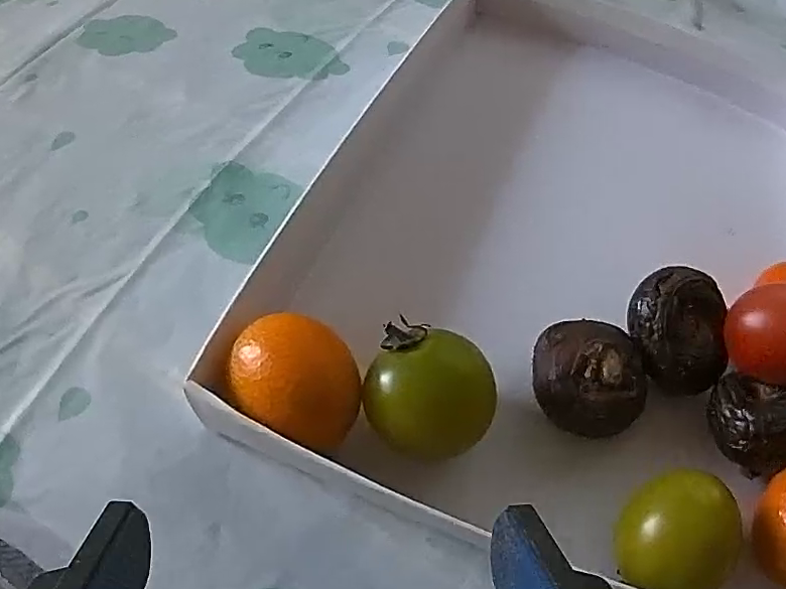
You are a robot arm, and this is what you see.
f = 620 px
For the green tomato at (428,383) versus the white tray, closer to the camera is the green tomato.
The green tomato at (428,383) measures 36 mm across.
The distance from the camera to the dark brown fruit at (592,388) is 161 mm.
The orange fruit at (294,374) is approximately 38 mm in width.
